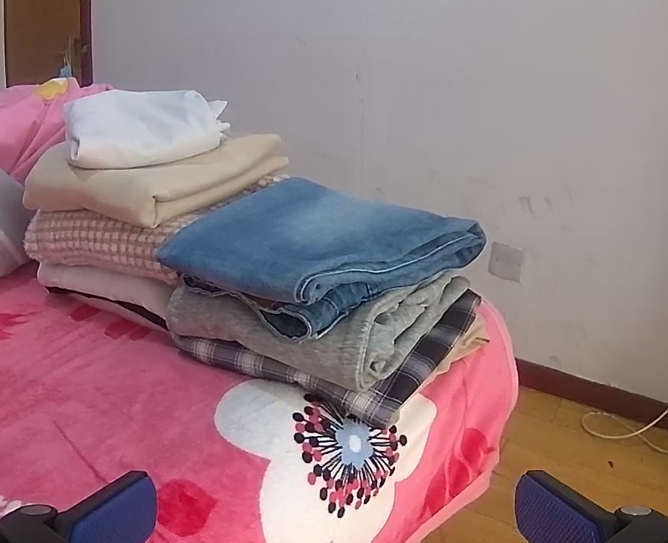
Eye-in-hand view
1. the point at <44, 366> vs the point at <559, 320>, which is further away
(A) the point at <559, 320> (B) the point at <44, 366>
A
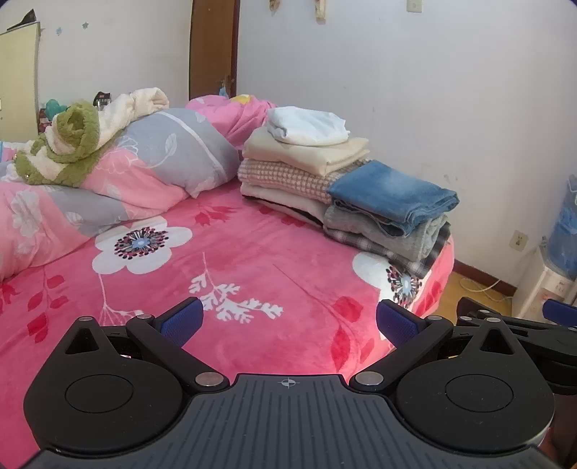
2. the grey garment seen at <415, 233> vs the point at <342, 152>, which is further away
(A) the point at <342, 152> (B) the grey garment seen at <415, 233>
A
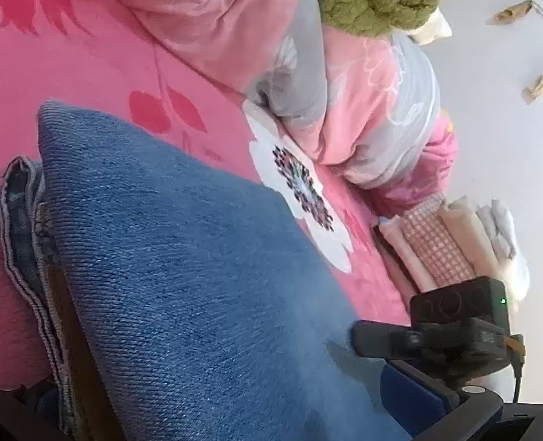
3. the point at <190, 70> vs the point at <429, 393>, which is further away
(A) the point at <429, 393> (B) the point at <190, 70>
B
